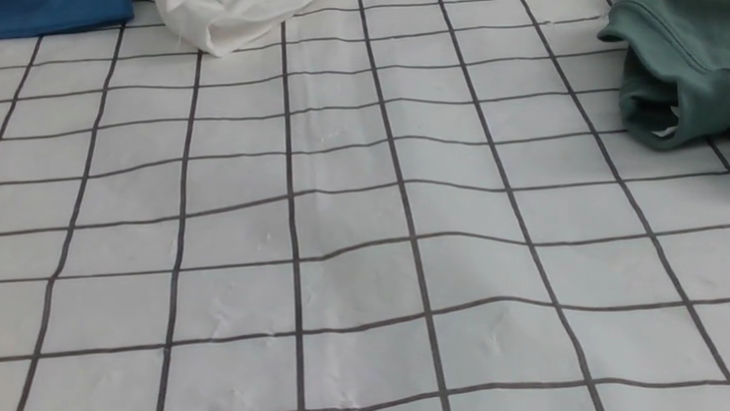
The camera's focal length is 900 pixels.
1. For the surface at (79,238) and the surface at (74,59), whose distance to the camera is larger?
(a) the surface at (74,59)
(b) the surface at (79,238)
(a) the surface at (74,59)
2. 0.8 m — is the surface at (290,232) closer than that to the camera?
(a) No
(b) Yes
(b) Yes
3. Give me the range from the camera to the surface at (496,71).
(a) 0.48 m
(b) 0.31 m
(a) 0.48 m
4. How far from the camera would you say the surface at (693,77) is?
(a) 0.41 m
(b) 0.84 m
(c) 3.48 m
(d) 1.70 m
(a) 0.41 m
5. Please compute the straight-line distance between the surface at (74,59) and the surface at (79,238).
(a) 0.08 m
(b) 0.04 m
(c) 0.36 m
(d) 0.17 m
(d) 0.17 m
